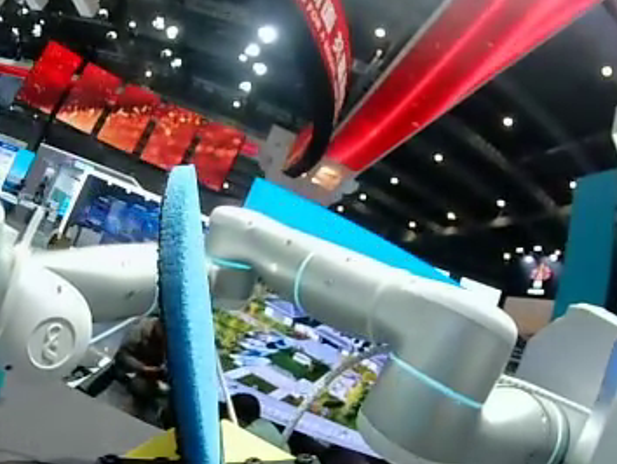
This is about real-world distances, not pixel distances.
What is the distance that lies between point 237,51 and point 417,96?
298.3 centimetres

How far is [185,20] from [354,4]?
2714 millimetres

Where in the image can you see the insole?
(187, 396)

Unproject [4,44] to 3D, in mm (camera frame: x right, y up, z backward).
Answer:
(-5896, 4379, -5058)

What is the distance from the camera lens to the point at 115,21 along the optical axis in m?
5.22

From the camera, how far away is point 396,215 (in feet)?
26.24

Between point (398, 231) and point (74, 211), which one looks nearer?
point (74, 211)

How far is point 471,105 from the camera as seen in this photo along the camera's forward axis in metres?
5.16

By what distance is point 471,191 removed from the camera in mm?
6986

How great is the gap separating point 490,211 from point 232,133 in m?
5.53

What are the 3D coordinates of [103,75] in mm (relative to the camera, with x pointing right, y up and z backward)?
(-3795, 3279, -6057)

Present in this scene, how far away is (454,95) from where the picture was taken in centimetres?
434.5

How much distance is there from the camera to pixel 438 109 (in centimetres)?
471.7

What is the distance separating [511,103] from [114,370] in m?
5.96

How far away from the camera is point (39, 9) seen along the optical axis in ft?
14.53

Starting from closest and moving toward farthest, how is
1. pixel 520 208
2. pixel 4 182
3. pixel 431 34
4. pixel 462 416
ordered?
pixel 462 416 < pixel 431 34 < pixel 4 182 < pixel 520 208

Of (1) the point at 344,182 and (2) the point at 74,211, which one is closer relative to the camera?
(2) the point at 74,211

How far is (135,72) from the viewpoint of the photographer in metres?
6.35
